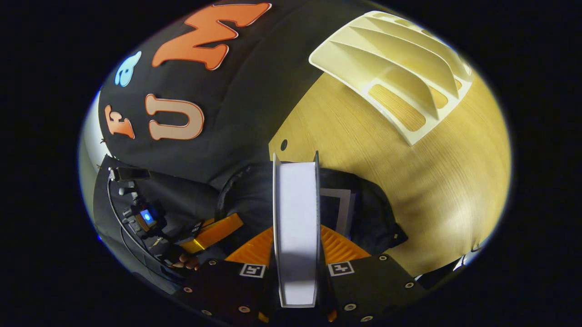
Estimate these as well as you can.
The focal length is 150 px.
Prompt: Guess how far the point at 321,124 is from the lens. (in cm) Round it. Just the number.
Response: 47

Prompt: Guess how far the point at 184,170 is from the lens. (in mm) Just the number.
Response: 820

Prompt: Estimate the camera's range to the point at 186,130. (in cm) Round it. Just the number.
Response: 55

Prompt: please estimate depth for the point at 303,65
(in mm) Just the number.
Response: 430

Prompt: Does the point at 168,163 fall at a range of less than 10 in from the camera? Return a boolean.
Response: False

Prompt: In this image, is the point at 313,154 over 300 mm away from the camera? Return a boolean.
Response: True

